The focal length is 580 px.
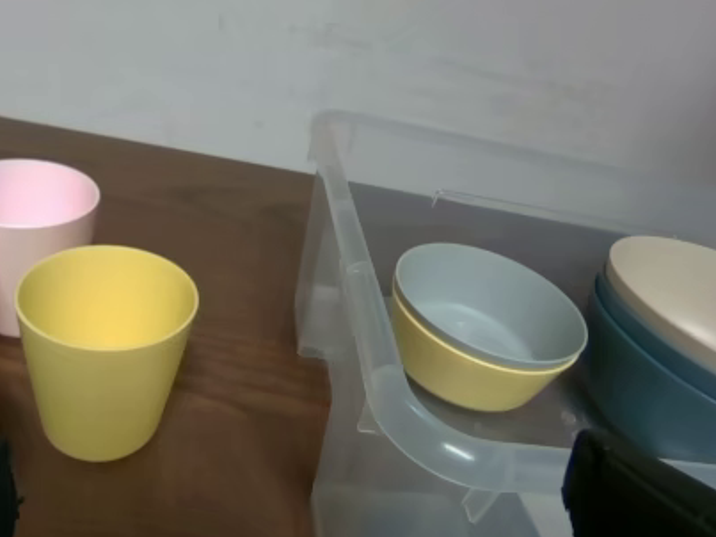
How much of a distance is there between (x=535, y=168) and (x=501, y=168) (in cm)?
2.3

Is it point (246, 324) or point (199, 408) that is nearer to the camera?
point (199, 408)

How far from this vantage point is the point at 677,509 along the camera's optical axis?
2.82 inches

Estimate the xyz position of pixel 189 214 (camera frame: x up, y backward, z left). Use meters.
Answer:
(0.047, -0.481, 0.145)

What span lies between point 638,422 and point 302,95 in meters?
0.401

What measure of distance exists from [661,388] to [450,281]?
0.140 meters

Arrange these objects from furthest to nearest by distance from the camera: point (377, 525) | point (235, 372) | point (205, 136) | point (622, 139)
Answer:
point (622, 139) → point (205, 136) → point (235, 372) → point (377, 525)

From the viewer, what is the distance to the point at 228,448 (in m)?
0.295

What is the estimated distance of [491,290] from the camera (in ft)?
1.383

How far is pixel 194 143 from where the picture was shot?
58.3 cm

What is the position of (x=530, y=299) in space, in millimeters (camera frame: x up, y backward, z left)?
(-21, -409, -114)

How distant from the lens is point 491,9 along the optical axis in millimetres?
552

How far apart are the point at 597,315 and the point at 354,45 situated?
33.4 centimetres

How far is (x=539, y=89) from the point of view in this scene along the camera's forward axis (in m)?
0.601

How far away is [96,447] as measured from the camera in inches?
10.08

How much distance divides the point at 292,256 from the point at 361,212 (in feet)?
0.321

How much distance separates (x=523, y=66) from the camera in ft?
1.920

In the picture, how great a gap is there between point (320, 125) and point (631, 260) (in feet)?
0.748

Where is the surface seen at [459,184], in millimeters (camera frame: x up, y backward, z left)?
(56, -396, -66)

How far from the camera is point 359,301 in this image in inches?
7.78

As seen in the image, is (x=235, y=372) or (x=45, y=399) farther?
(x=235, y=372)

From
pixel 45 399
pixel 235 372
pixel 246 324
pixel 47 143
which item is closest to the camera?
pixel 45 399

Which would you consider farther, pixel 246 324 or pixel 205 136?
pixel 205 136
